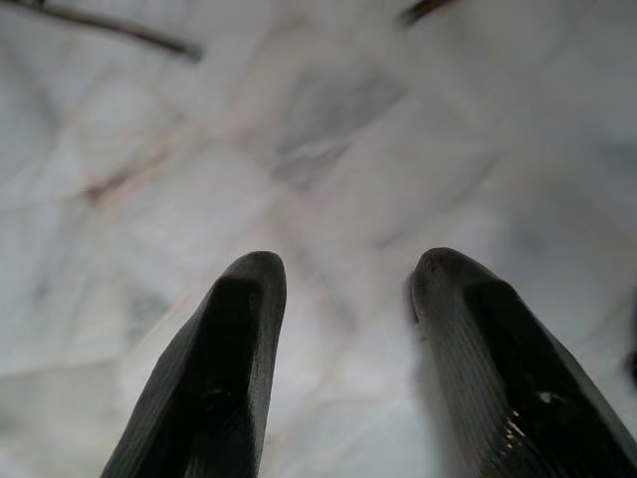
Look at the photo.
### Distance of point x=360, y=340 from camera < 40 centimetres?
No

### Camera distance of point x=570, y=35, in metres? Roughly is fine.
0.81 metres

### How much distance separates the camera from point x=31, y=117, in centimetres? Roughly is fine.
82 centimetres

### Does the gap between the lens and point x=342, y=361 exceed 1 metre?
No

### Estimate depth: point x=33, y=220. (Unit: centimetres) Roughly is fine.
83 centimetres

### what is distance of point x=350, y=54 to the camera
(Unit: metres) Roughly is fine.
0.77 metres

